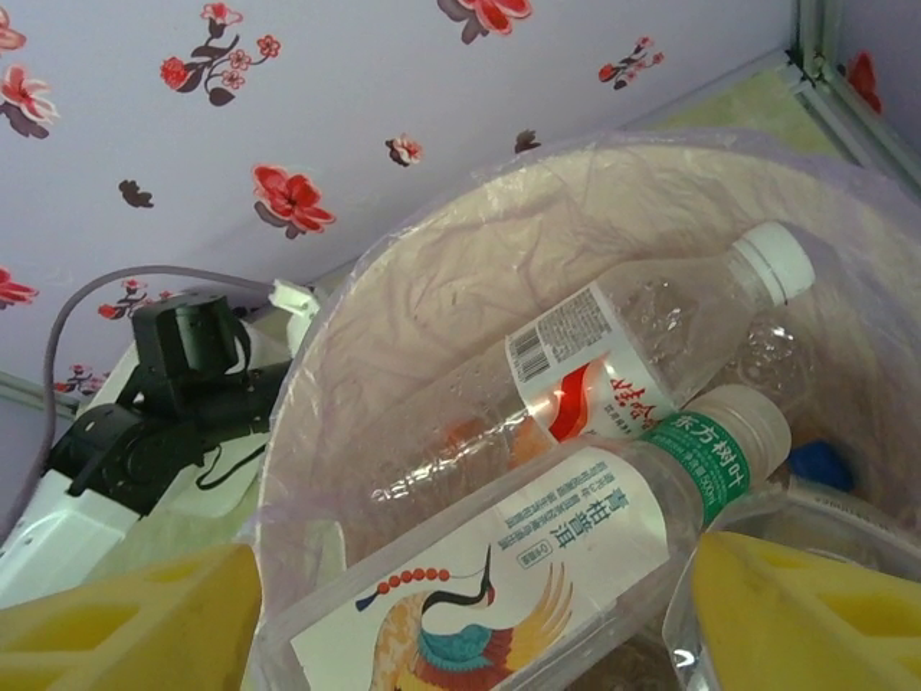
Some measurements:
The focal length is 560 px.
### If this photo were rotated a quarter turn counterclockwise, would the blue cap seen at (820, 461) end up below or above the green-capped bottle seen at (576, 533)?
above

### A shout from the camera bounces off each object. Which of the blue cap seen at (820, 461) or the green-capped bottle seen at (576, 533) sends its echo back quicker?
the green-capped bottle

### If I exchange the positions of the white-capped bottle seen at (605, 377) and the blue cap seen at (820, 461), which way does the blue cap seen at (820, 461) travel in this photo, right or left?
left

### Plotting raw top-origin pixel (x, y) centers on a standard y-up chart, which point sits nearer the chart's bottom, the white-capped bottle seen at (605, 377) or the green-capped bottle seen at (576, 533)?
the white-capped bottle

